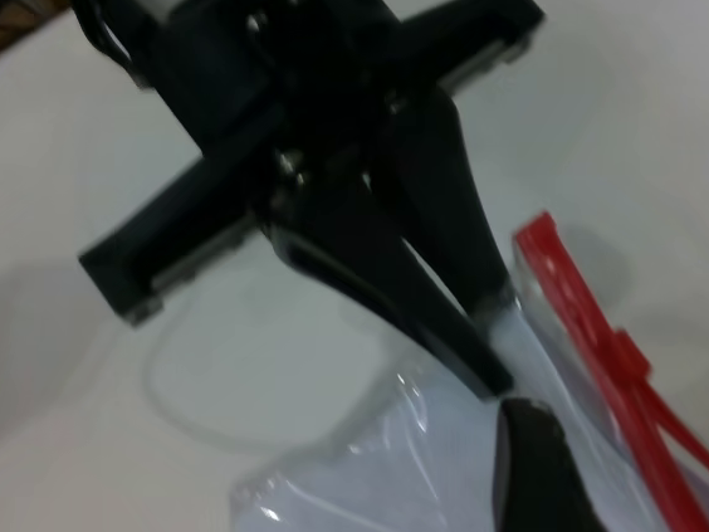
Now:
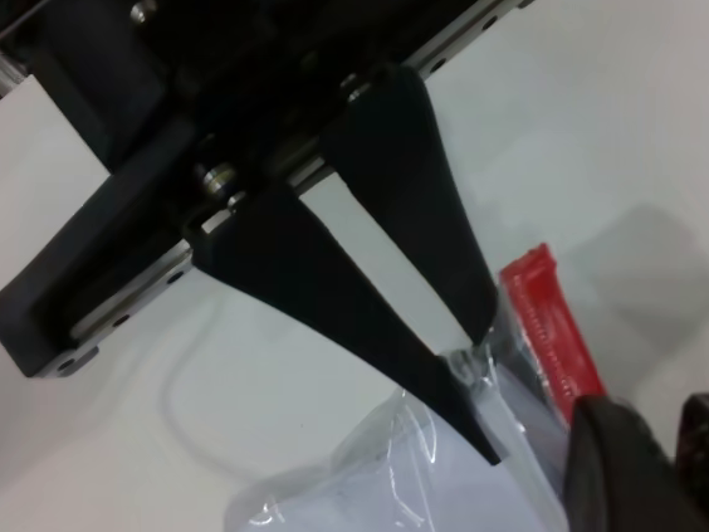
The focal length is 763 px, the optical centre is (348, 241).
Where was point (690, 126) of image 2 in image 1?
[635, 208]
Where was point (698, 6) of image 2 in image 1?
[647, 103]
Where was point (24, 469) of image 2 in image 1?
[2, 463]
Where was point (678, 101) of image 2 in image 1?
[626, 184]
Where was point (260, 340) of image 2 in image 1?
[244, 358]
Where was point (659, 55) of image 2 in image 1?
[612, 142]
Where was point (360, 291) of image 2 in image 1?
moved
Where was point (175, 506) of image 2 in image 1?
[158, 505]
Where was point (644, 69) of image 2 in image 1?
[599, 152]
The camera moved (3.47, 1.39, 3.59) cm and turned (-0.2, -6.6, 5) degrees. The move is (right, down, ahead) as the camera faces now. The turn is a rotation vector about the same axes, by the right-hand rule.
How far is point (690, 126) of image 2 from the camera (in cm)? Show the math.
Match in image 1: (635, 208)
Lens distortion: small
Without the rotation = (635, 208) rotated by (0.2, 6.6, -5) degrees = (736, 173)
Disparity in y = 173 - 126 = 47 px
Pixels from centre = 173 - 241 = -68 px
Depth = (focal length × move down - pixels from centre × move ahead) / disparity = (763 × 1.39 - (-68) × 3.59) / 47 = (1060.57 - (-244.12)) / 47 = 1304.69 / 47 = 27.8 cm
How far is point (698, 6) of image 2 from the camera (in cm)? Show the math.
Match in image 1: (647, 103)
Lens distortion: small
Without the rotation = (647, 103) rotated by (0.2, 6.6, -5) degrees = (739, 62)
Disparity in y = 62 - 6 = 56 px
Pixels from centre = 62 - 241 = -179 px
Depth = (focal length × move down - pixels from centre × move ahead) / disparity = (763 × 1.39 - (-179) × 3.59) / 56 = (1060.57 - (-642.61)) / 56 = 1703.18 / 56 = 30.4 cm
